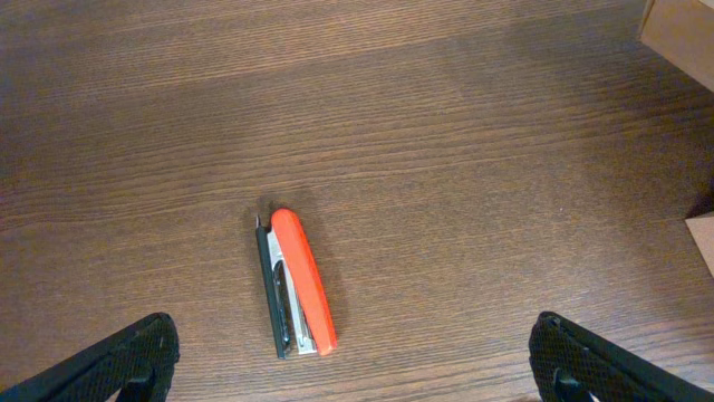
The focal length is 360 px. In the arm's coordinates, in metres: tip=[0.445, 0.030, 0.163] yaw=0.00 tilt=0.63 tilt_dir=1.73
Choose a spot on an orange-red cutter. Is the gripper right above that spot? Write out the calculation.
Orange-red cutter: pixel (301, 318)
Where the gripper would land: (383, 286)
Error right in the picture ≈ -0.056 m
Error up in the picture ≈ -0.022 m
Picture right, in the arm's axes = (cos(yaw), sin(yaw)) = (cos(0.00), sin(0.00)) = (1.000, 0.000)
Picture up, in the arm's axes = (-sin(yaw), cos(yaw)) = (0.000, 1.000)
Move = error right × picture right + error up × picture up = -0.056 × (1.000, 0.000) + (-0.022) × (0.000, 1.000) = (-0.056, -0.022) m
Target = tip + move = (0.445, 0.030) + (-0.056, -0.022) = (0.389, 0.008) m
Distance to move = √((-0.056)² + (-0.022)²) = 0.060 m
Lined up (within 0.02 m)? 0.060 ≥ 0.02, so no
